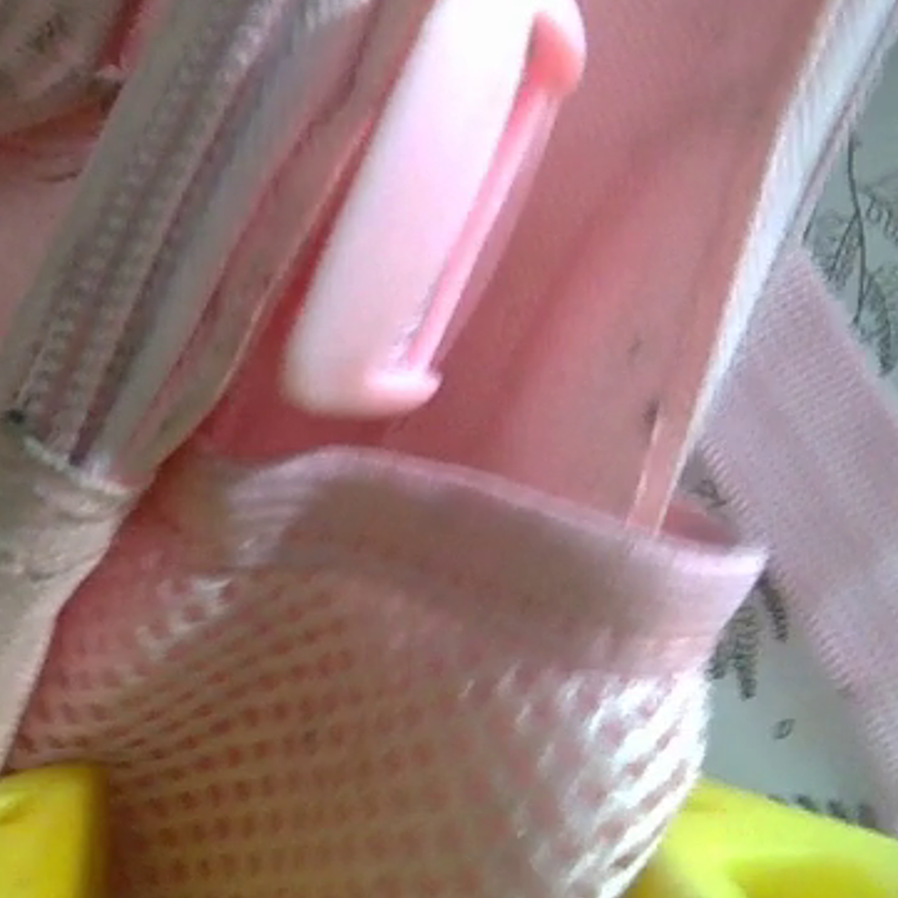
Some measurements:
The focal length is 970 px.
Quick one: lateral offset from the jaws to the backpack near (140, 314)?
Answer:
left 1.5cm
Work out whether, in its camera frame, the gripper shifts up or down to point straight at the backpack near (140, 314).
Answer:
up
